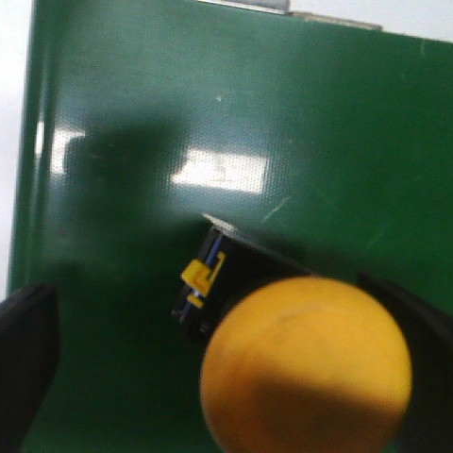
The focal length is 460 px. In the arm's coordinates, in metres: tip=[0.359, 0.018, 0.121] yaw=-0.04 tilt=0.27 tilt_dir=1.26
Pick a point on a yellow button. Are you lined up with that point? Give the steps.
Yellow button: at (304, 366)
Spot straight below the gripper: (205, 339)
Offset right in the image ~ 0.015 m
Offset up in the image ~ 0.008 m, ignoring height (the point only appears below the landing spot because of the viewpoint)
Image right, in the arm's axes = (cos(yaw), sin(yaw)) = (cos(-0.04), sin(-0.04)) = (0.999, -0.040)
Image up, in the arm's axes = (-sin(yaw), cos(yaw)) = (0.040, 0.999)
Move = offset right * image right + offset up * image up = 0.015 * (0.999, -0.040) + 0.008 * (0.040, 0.999) = (0.015, 0.007) m
Goal = tip + move = (0.359, 0.018) + (0.015, 0.007) = (0.374, 0.025) m
Distance to move = sqrt(0.015**2 + 0.007**2) = 0.017 m
Lined up (within 0.02 m)? 0.017 < 0.02, so yes
